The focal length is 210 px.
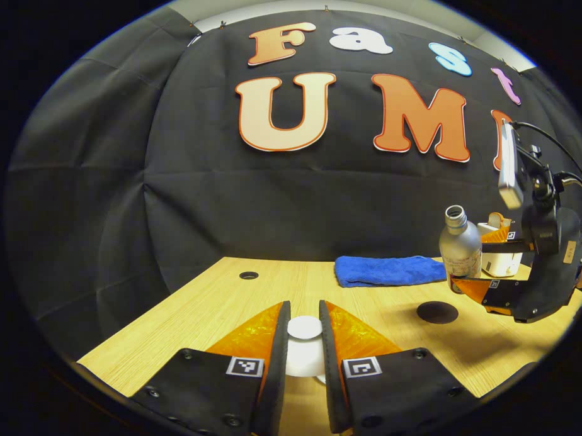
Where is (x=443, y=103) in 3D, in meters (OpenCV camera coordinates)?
(0.498, -0.439, 0.411)

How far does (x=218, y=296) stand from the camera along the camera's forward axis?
0.404 m

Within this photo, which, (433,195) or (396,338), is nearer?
(396,338)

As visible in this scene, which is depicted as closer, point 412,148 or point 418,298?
point 418,298

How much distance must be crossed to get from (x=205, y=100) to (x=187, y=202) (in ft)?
1.314

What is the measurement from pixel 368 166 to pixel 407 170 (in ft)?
0.422

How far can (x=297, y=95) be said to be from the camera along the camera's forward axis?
508mm

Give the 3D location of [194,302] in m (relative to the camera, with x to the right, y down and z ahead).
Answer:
(-0.211, 0.205, 0.363)

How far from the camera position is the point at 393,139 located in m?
0.494

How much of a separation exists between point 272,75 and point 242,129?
0.240 m

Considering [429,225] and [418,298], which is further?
[429,225]

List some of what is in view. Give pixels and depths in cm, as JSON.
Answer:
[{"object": "round black coaster", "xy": [437, 312], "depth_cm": 28.3}, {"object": "folded blue towel", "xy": [388, 270], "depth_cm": 48.6}, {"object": "wooden table", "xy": [212, 316], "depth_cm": 32.0}, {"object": "white teacup lid", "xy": [305, 328], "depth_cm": 10.6}]

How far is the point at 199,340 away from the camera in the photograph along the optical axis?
0.241 meters

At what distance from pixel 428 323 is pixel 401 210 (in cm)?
40.1

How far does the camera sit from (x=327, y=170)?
0.563 meters

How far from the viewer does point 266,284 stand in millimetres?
491

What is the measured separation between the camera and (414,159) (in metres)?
0.503

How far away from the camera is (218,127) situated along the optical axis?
550 millimetres
